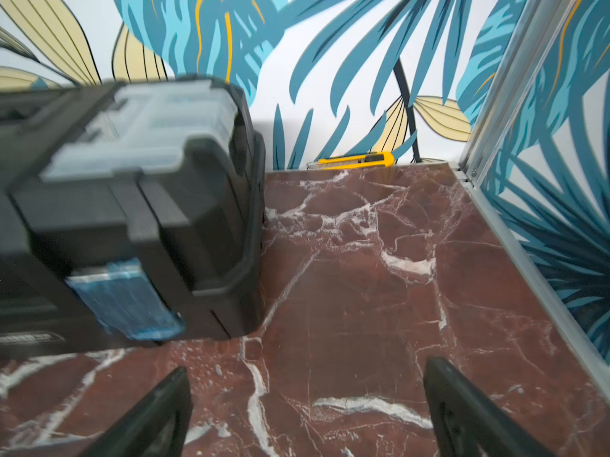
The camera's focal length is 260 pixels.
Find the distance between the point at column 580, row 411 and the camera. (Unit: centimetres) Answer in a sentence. From the viewpoint of this photo, the point at column 580, row 411 is 22 centimetres away.
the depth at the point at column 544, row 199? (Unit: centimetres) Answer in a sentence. The estimated depth of the point at column 544, row 199 from the camera is 34 centimetres.
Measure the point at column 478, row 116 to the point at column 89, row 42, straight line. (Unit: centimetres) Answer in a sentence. The Euclidean distance from the point at column 478, row 116 to the point at column 89, row 42 measures 59 centimetres.
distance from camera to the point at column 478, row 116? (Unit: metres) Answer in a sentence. Looking through the camera, the point at column 478, row 116 is about 0.42 metres away.
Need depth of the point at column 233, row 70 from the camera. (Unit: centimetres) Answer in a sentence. Seen from the camera, the point at column 233, row 70 lies at a depth of 38 centimetres.
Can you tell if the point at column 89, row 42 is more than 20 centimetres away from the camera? Yes
